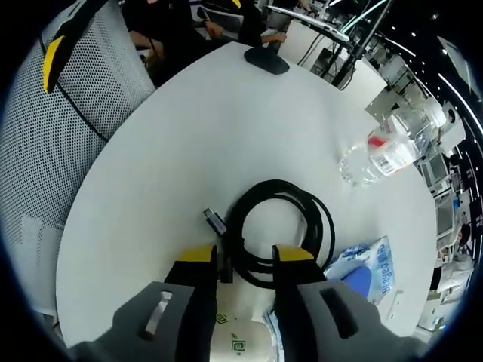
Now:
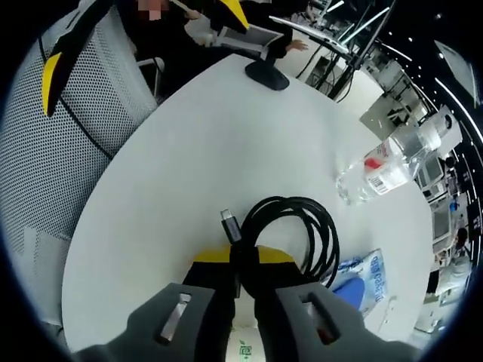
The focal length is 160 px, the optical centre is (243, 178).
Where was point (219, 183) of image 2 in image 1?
[215, 162]
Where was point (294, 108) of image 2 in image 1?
[294, 91]
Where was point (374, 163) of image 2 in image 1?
[378, 140]
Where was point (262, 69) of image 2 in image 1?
[260, 53]
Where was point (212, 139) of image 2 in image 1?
[209, 120]
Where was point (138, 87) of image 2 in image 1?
[135, 73]
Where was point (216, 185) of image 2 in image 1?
[212, 163]
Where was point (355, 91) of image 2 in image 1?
[358, 82]
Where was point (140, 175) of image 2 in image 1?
[136, 156]
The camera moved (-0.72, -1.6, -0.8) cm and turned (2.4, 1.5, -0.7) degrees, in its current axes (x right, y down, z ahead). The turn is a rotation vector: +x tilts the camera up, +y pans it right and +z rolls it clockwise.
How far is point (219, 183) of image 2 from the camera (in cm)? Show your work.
Match in image 1: (215, 162)
Lens distortion: small
Without the rotation = (215, 162) rotated by (-2.4, -1.5, 0.7) degrees = (211, 168)
Parallax in y = 168 − 183 = -15 px
Pixels from centre = 168 − 178 = -10 px
Depth = (focal length × move down − pixels from centre × move ahead) ÷ parallax = (160 × (-1.6) − (-10) × (-0.8)) ÷ (-15) = (-256 − 8) ÷ (-15) = -264 ÷ (-15) = 17.6 cm
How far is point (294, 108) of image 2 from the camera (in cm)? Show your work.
Match in image 1: (294, 91)
Lens distortion: too large to triangulate
Estimated depth ≈ 26.7 cm
